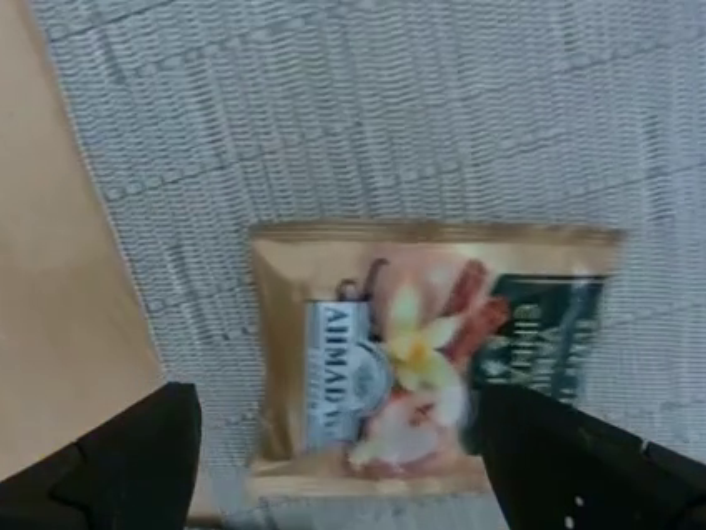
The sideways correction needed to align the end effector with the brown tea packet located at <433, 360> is two centimetres to the right.
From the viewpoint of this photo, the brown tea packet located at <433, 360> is eleven centimetres away.
